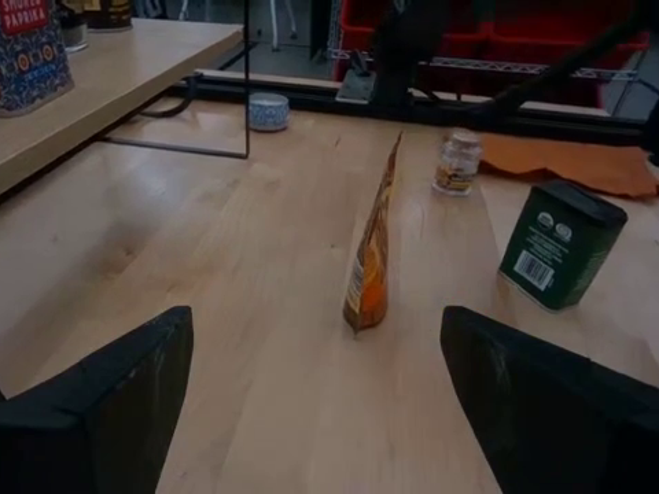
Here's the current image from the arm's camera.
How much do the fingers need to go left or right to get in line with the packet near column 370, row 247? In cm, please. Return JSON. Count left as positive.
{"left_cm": -4.7}
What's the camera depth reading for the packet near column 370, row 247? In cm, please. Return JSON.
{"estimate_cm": 28.0}
